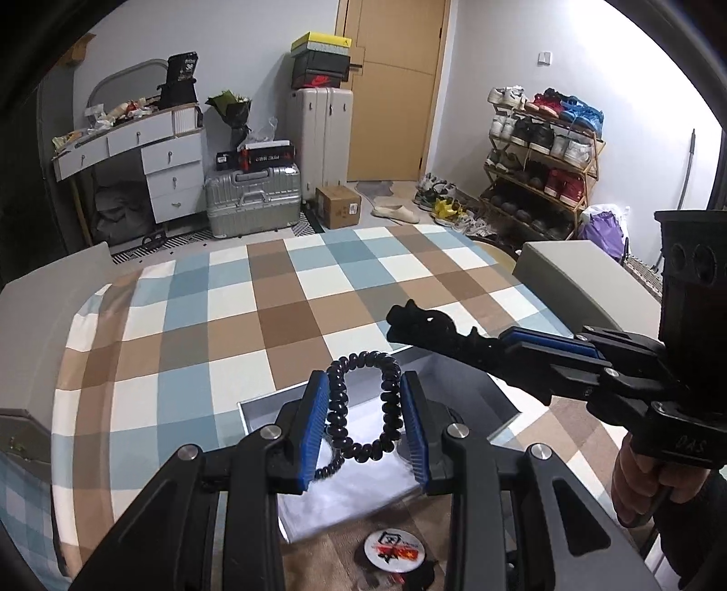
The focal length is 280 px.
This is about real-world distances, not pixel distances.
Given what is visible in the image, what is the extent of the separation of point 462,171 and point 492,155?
636 millimetres

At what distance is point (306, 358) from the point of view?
27.8 cm

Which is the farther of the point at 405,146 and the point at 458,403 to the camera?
the point at 405,146

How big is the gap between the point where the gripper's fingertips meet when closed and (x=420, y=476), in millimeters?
66

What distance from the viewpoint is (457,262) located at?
0.450 metres

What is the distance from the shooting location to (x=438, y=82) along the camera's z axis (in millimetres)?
1658

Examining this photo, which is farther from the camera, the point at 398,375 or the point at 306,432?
the point at 398,375

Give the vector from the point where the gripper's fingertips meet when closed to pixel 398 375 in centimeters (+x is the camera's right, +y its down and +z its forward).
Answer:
(1.7, -0.4, 0.0)

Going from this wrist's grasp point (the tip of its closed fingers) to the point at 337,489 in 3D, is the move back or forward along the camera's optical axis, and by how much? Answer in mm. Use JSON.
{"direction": "forward", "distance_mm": 52}

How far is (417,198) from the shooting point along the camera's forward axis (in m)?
1.771

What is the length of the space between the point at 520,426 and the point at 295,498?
0.220 m

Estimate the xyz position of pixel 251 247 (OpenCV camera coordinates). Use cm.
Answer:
(-18.4, -10.4, 42.6)

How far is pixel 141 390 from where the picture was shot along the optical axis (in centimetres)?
21.4

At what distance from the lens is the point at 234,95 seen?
1.095 m

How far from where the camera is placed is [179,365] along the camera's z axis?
0.812 feet

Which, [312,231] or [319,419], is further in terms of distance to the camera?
[312,231]

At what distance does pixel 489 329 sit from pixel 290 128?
1.681 metres

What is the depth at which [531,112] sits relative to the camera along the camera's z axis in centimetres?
96.9

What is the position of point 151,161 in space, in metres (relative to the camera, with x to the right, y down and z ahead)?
(-1.096, -0.771, 0.967)

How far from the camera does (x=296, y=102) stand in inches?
48.02

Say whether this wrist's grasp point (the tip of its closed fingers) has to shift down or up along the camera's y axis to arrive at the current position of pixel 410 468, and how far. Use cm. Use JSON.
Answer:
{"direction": "down", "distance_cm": 9.3}

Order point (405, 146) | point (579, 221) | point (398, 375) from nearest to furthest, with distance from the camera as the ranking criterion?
1. point (398, 375)
2. point (579, 221)
3. point (405, 146)

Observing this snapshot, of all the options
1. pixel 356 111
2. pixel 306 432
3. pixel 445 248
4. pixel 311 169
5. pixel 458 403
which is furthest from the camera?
pixel 356 111

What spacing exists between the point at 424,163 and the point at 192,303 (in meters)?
2.369

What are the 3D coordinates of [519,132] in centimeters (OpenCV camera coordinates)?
(79.7, -91.3, 105.6)

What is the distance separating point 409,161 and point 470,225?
108.6cm

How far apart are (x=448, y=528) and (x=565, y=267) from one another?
0.450 m
